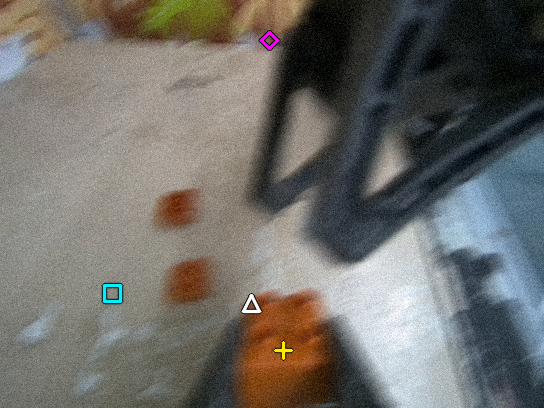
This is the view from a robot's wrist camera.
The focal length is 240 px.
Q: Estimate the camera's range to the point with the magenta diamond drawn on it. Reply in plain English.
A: 58.5 cm from the camera.
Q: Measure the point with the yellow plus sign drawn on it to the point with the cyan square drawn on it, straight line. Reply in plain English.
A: Close to 23.2 cm.
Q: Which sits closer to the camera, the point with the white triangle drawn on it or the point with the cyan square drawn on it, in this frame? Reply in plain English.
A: The point with the white triangle drawn on it is the nearer one.
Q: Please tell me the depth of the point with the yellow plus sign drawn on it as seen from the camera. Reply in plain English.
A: 8.2 cm, roughly.
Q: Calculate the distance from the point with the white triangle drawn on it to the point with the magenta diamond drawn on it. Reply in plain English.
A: Roughly 64.2 cm in a straight line.
